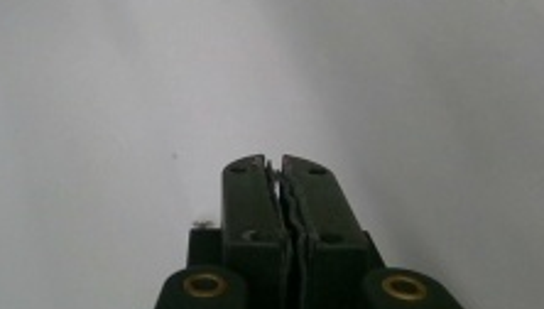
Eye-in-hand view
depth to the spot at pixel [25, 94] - 193 millimeters
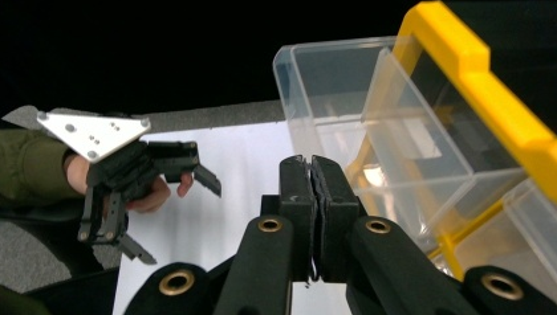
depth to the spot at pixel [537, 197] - 122 millimeters
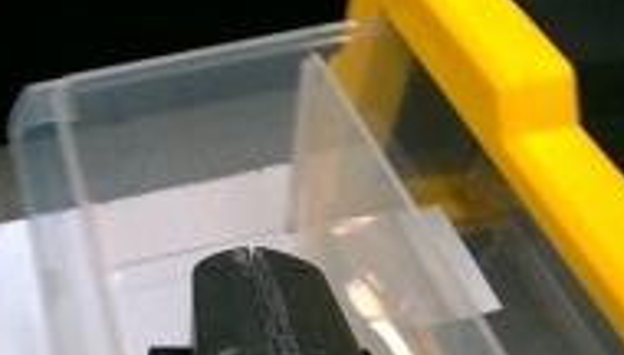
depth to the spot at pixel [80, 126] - 177 millimeters
